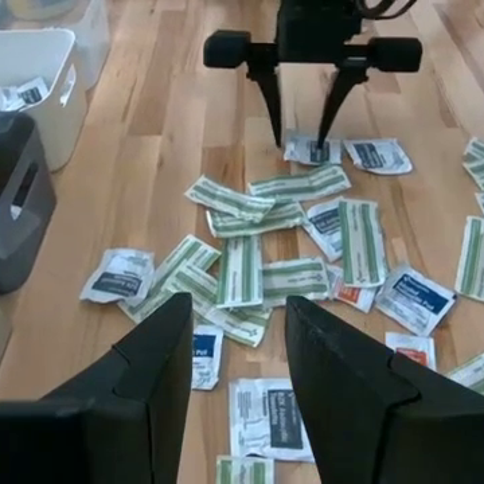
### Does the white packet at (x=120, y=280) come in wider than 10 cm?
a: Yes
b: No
b

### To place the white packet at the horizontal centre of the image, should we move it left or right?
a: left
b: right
b

